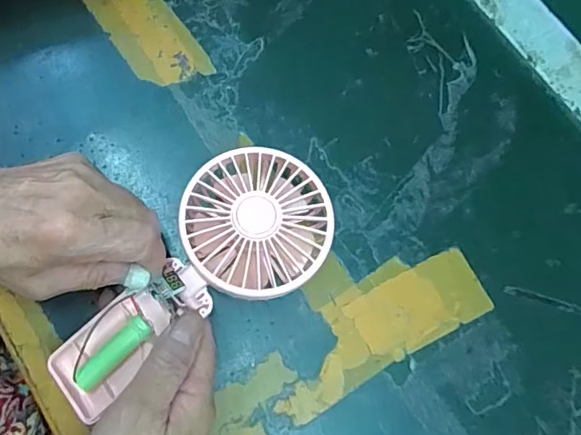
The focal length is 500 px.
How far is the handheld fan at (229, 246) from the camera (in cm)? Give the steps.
Endpoints: (46, 365), (321, 181)
Actual size ≈ 19.0 cm
Size in the image = √((321 - 46)² + (365 - 181)²) = 331 px
Distance = focal length × actual size / size in the image = 500 × 19.0 / 331 = 28.7 cm
